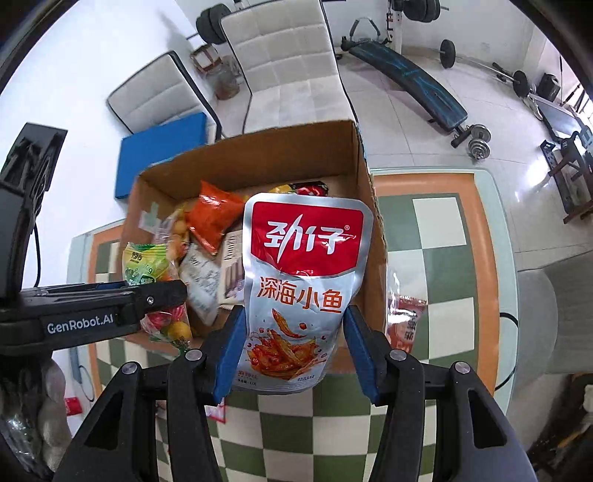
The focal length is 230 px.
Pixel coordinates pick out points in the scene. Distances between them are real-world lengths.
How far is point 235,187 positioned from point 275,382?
297 millimetres

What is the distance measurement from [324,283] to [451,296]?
238 millimetres

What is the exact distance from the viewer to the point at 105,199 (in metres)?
0.68

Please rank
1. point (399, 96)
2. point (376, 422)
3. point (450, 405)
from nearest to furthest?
point (450, 405), point (376, 422), point (399, 96)

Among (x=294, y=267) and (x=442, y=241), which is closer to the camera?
(x=294, y=267)

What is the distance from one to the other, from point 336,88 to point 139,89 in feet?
2.65

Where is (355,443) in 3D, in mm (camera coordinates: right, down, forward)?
(86, 270, 229)

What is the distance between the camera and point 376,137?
110.7 centimetres

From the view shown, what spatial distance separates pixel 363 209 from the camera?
0.11m

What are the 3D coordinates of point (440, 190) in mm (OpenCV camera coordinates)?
(217, -90, 280)

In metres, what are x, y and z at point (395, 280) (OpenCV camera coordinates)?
(0.130, 0.037, 0.272)

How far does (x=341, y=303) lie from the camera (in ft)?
0.38

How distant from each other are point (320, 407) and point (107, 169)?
1.07 m

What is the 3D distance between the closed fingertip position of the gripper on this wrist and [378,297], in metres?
0.09

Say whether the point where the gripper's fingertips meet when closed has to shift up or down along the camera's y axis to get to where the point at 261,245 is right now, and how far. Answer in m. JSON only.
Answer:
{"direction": "up", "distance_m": 0.040}

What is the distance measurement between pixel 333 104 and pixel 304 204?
804mm

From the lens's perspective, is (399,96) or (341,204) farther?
(399,96)

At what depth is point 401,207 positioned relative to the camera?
29.0cm

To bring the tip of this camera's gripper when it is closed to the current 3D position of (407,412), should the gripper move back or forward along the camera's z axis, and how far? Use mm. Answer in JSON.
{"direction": "back", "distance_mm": 80}

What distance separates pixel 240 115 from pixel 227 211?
143.5 cm

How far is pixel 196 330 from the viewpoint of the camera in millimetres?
306

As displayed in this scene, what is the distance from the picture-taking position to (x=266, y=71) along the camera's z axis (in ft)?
2.41

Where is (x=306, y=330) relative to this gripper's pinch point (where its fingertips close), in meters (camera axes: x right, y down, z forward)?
(0.006, 0.007, -0.010)

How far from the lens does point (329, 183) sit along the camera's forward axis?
12.34 inches

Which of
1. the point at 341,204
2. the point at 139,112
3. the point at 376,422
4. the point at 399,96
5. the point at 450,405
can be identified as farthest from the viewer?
the point at 399,96

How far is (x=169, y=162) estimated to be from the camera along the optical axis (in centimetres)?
27.0

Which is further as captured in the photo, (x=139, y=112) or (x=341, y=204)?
(x=139, y=112)
